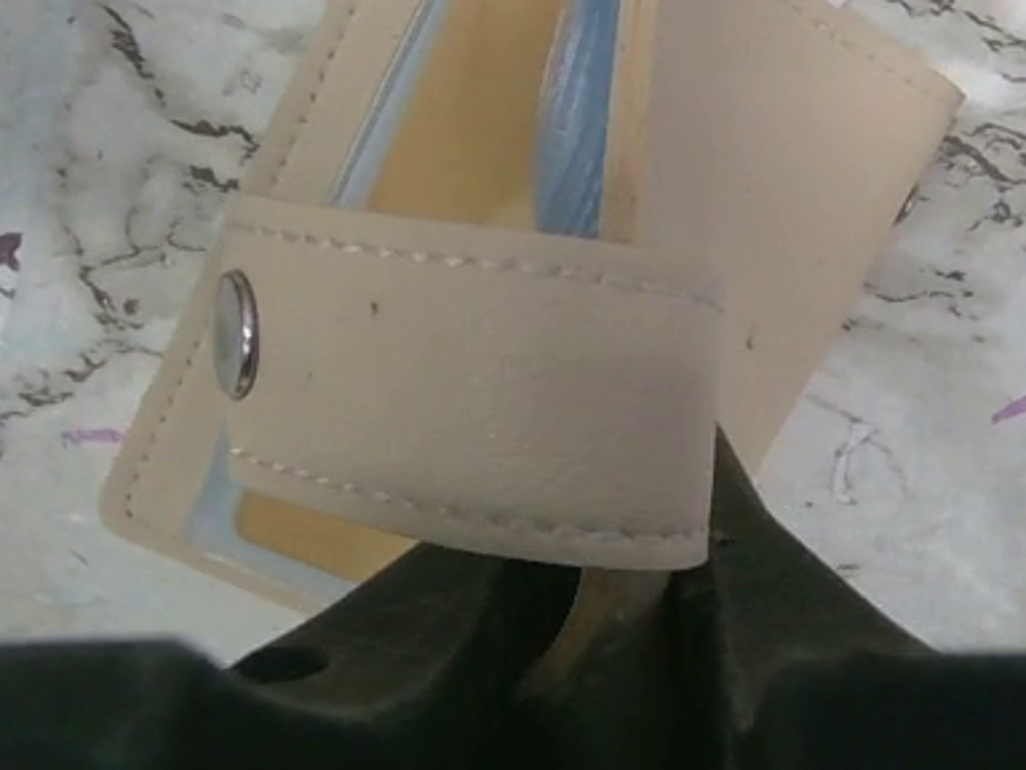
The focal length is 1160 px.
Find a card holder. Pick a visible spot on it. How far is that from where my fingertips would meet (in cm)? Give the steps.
Where the fingertips would meet: pixel (633, 442), depth ≈ 14.9 cm
Card holder: pixel (615, 148), depth ≈ 9.7 cm
Ahead = object depth - fingertip depth = 9.7 - 14.9 = -5.2 cm
Right of the fingertips ≈ 0.0 cm
Down from the fingertips ≈ -3.1 cm
Total distance = √(ahead² + right² + down²) = √((-5.2)² + 0.0² + (-3.1)²) = 6.1 cm
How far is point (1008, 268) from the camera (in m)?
0.161
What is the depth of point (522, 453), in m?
0.089
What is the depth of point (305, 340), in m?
0.091
